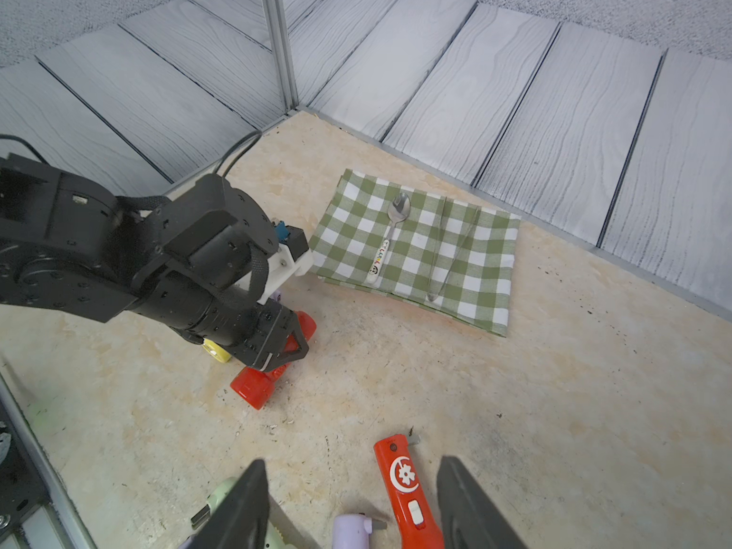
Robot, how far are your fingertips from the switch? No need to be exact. 27cm.
